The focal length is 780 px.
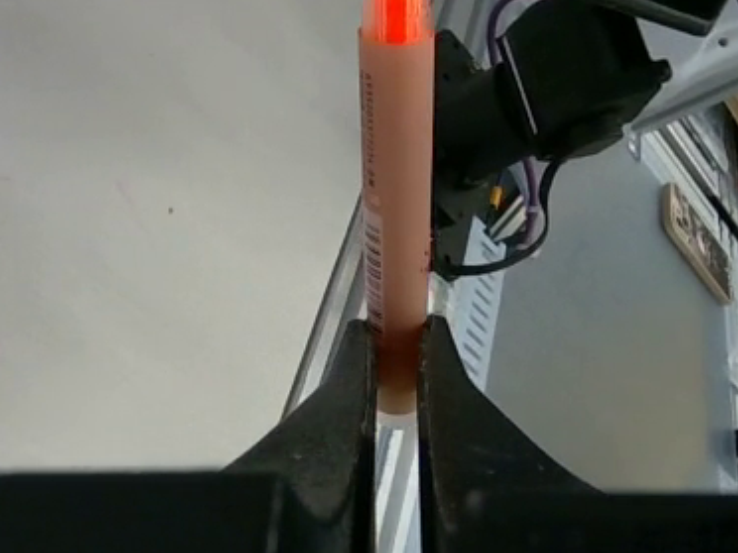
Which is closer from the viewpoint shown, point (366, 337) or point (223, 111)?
point (366, 337)

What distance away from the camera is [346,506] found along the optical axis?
0.227ft

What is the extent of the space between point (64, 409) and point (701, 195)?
82.6 cm

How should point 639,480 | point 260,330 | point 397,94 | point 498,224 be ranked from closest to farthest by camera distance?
1. point 397,94
2. point 260,330
3. point 498,224
4. point 639,480

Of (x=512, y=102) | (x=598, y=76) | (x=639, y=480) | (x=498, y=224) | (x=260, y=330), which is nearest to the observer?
(x=260, y=330)

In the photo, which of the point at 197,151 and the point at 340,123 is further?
the point at 340,123

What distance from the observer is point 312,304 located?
0.40 metres

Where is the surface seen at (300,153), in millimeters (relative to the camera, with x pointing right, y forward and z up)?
(-37, 423, 67)

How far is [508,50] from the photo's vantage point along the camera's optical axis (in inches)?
17.17

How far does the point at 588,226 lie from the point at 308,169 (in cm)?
32.4

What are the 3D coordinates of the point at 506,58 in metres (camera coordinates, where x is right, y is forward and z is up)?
(0.080, 0.440, 0.126)

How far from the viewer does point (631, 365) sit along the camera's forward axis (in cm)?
64.1

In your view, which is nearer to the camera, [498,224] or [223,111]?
[223,111]

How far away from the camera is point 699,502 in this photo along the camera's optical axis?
1.33 inches

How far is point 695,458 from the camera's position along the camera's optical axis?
2.223 feet

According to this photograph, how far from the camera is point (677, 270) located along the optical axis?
0.78 metres

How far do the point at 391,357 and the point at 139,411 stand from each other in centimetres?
21.4

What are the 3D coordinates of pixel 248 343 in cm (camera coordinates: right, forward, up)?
(-5.4, 35.9, -3.0)

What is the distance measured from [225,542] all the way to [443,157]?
467 mm

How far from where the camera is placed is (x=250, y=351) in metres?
0.36

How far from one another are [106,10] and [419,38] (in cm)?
28.7

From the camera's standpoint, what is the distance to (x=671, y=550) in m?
0.03

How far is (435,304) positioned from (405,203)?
34.2 cm
